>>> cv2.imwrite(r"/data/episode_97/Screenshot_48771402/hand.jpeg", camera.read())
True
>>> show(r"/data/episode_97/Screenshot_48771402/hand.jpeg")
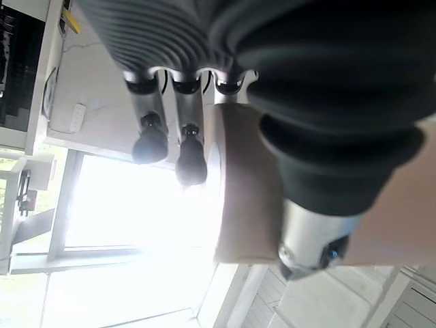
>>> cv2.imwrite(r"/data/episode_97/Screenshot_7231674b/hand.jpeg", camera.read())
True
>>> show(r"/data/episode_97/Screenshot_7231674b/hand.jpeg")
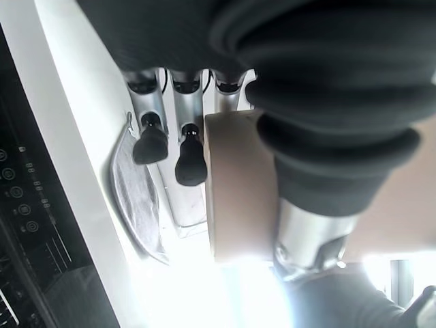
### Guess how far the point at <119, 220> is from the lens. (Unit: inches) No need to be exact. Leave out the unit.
10

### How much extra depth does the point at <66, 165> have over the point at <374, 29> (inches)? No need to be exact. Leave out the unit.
7

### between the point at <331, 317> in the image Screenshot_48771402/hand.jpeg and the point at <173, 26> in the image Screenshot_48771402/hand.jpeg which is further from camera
point at <331, 317> in the image Screenshot_48771402/hand.jpeg

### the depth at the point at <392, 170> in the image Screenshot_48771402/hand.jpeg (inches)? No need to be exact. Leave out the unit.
2

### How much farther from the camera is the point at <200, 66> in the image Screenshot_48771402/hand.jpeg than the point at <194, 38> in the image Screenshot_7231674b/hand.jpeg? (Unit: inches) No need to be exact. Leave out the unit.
1

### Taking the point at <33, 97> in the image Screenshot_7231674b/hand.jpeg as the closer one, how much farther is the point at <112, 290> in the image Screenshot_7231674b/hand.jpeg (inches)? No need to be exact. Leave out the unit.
2

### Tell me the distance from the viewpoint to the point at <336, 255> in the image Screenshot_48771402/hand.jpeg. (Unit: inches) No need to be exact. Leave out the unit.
3

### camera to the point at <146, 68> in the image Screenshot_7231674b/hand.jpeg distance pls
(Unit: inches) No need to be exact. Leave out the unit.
3

